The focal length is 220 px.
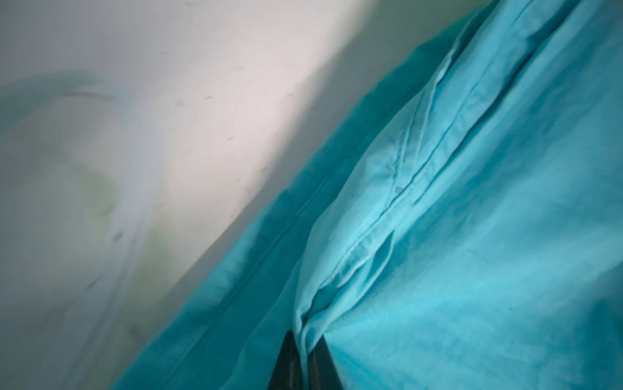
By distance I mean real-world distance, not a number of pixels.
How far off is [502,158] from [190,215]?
146mm

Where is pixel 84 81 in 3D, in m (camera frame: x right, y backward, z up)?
(-0.099, -0.097, 0.051)

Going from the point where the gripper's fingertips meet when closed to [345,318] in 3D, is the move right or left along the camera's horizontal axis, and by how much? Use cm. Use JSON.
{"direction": "right", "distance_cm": 1.9}

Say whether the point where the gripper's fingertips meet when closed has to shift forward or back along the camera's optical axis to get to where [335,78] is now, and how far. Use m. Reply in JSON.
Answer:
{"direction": "forward", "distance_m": 0.030}

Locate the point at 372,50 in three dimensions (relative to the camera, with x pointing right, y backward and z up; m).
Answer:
(0.040, -0.131, 0.086)

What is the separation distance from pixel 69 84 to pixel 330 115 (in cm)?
12.0

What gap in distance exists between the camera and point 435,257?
0.316 feet

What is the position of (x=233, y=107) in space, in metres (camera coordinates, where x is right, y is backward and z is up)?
(-0.037, -0.111, 0.046)

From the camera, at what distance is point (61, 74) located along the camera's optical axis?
9.5 centimetres

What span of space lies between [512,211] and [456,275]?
0.038m

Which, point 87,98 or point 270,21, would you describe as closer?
point 87,98

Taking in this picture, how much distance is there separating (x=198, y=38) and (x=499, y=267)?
0.179 meters

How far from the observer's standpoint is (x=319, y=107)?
0.121 metres

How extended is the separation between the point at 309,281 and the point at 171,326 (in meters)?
0.065

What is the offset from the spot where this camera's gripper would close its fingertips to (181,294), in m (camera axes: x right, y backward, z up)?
(-0.057, -0.003, 0.012)

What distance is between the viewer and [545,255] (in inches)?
4.01

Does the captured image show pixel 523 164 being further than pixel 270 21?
No

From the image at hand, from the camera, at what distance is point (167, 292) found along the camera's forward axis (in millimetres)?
97

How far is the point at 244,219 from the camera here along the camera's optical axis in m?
0.108

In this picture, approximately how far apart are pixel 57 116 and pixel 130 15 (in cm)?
5.5

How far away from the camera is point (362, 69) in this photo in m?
0.128

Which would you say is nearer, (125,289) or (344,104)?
(125,289)

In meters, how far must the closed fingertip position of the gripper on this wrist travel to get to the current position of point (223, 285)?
0.043

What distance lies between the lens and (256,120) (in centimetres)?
11.3

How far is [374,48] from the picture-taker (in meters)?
0.131
